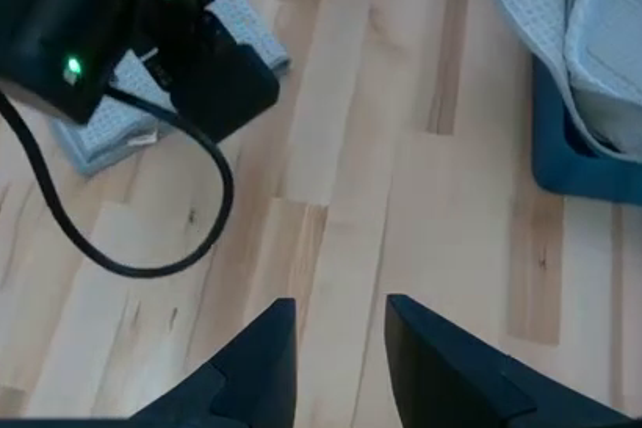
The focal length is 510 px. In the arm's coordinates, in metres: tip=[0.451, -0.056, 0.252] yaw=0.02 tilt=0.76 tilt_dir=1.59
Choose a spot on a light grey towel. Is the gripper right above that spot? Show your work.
Light grey towel: pixel (121, 130)
Spot straight below the gripper: (308, 411)
Gap right in the picture ≈ -0.149 m
Gap up in the picture ≈ 0.215 m
Picture right, in the arm's axes = (cos(yaw), sin(yaw)) = (cos(0.02), sin(0.02)) = (1.000, 0.020)
Picture up, in the arm's axes = (-sin(yaw), cos(yaw)) = (-0.020, 1.000)
Move = gap right × picture right + gap up × picture up = -0.149 × (1.000, 0.020) + 0.215 × (-0.020, 1.000) = (-0.153, 0.212) m
Goal = tip + move = (0.451, -0.056) + (-0.153, 0.212) = (0.298, 0.156) m
Length of the move = √((-0.153)² + 0.212²) = 0.261 m
Lined up (within 0.02 m)? 0.261 ≥ 0.02, so no
